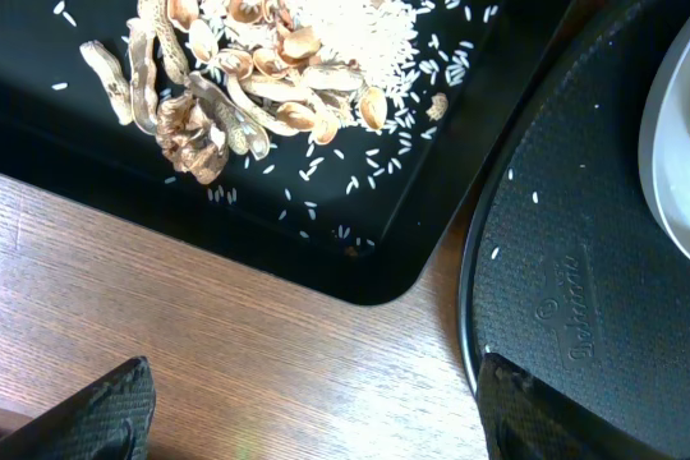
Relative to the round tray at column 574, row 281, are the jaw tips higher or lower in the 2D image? lower
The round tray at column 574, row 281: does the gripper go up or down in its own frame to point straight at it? down
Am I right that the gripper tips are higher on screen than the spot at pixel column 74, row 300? no
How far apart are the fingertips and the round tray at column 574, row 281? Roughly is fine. 21 centimeters
